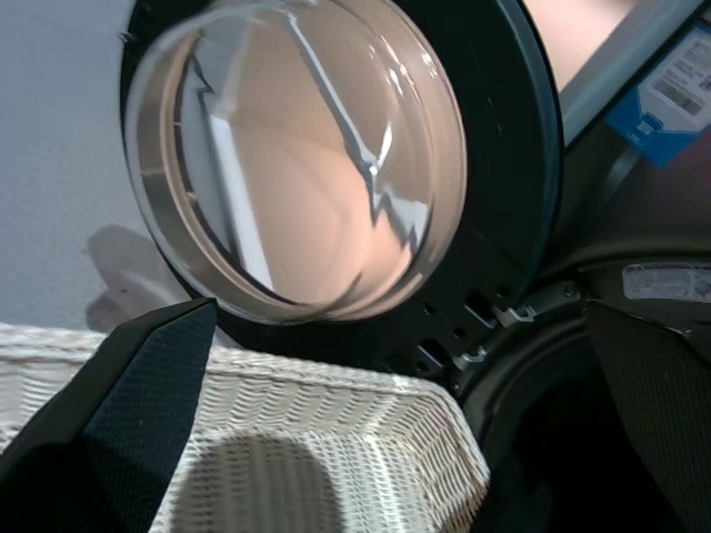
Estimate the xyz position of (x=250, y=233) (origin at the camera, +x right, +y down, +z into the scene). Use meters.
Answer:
(-0.093, -0.033, 0.392)

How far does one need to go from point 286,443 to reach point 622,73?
348 millimetres

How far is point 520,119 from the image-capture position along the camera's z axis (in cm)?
27.6

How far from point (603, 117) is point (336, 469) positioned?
324 mm

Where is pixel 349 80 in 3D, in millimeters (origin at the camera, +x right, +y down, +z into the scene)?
(-3, -129, 294)

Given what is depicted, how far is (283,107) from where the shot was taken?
328 mm

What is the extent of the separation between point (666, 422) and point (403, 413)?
1.011 ft

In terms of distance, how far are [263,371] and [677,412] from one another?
0.698 ft

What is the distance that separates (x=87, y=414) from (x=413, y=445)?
14.82 inches

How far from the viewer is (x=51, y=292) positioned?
2.016 ft

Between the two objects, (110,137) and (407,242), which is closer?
(407,242)

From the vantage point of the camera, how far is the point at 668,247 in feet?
0.91

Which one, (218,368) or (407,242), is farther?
(407,242)

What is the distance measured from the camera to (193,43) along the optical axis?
327mm

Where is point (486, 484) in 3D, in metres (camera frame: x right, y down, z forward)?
(0.111, 0.181, 0.365)

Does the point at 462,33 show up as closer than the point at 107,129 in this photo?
Yes

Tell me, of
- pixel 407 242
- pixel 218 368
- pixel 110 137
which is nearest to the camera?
pixel 218 368

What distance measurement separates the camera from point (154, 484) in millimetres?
78

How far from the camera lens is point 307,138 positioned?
32.9 centimetres

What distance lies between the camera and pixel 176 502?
0.24 m

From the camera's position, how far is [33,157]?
0.75 m

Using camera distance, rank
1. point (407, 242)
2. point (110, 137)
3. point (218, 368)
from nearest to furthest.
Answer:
point (218, 368) < point (407, 242) < point (110, 137)

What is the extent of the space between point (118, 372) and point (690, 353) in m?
0.10
